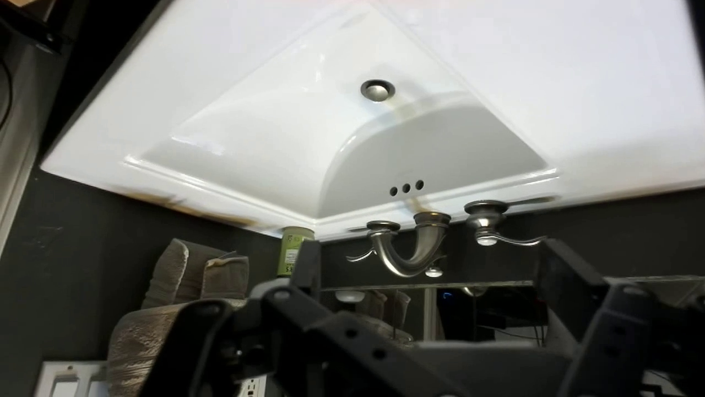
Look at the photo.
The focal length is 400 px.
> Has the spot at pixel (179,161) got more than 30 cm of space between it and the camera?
yes
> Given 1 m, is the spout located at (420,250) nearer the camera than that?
yes
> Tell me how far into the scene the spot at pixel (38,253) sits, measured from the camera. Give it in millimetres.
602 mm from the camera.
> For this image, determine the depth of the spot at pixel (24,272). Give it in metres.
It's about 0.588 m away.
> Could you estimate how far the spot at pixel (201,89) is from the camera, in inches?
I'd estimate 15.4 in.
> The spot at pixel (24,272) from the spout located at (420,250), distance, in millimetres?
approx 584 mm
